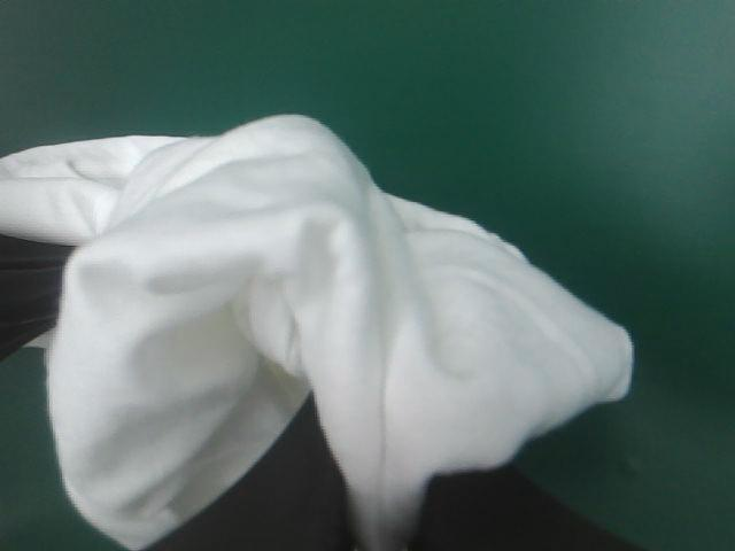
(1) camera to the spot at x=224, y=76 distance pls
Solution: Approx. 21.5 centimeters.
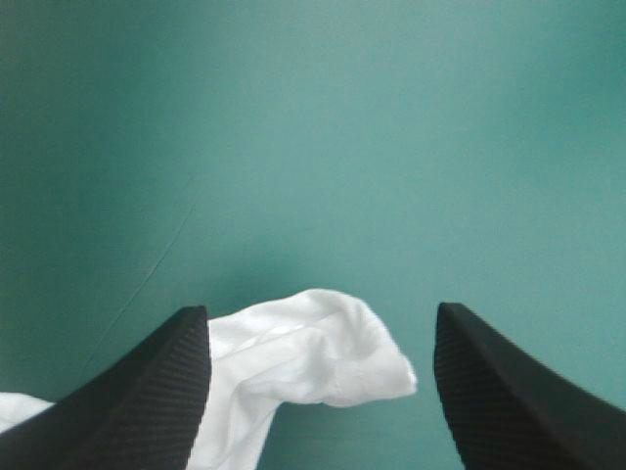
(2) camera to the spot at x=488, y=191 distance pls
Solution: Approx. 21.5 centimeters.
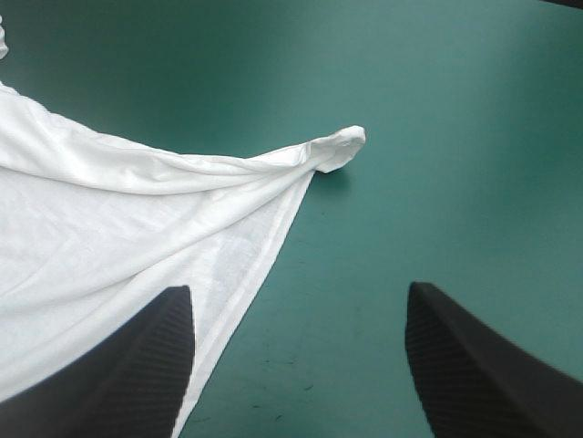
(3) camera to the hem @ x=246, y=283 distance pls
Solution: Approx. 40.8 centimeters.
